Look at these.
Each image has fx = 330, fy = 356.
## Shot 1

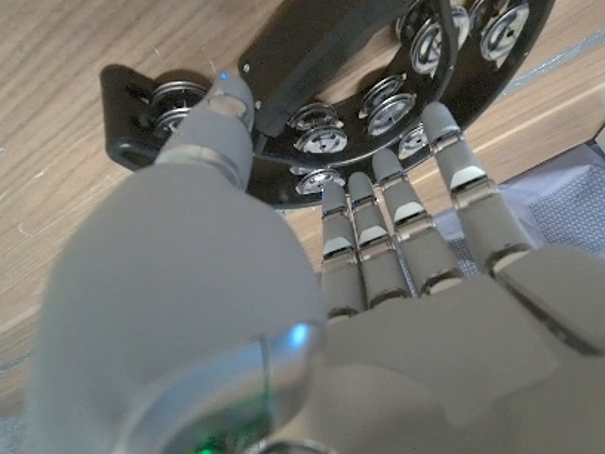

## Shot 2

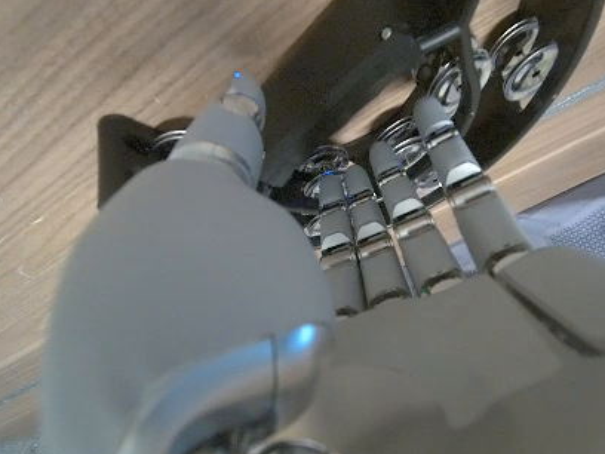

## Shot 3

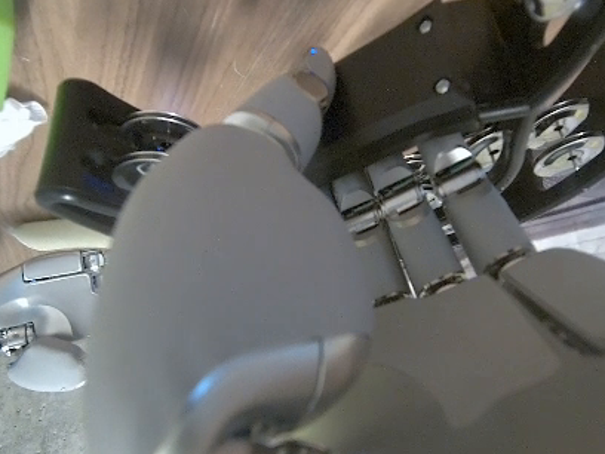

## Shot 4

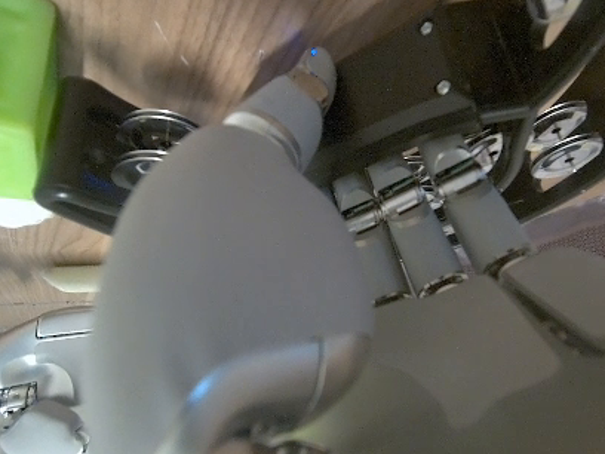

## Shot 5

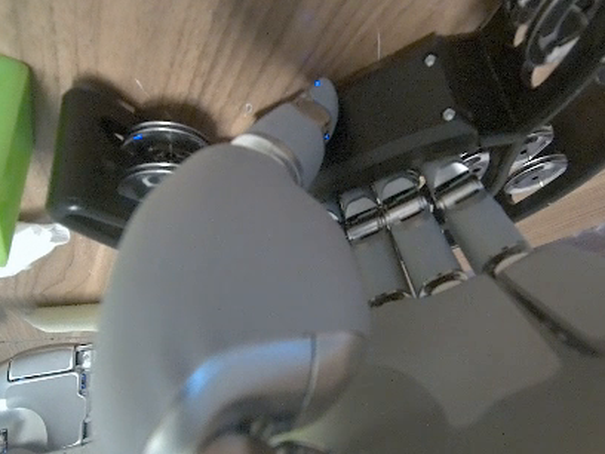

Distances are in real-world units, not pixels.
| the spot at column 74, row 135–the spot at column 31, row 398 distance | 338 mm |
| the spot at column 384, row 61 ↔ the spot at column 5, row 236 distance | 149 mm |
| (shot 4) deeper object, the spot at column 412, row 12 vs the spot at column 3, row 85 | the spot at column 412, row 12 |
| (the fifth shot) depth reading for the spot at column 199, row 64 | 133 mm |
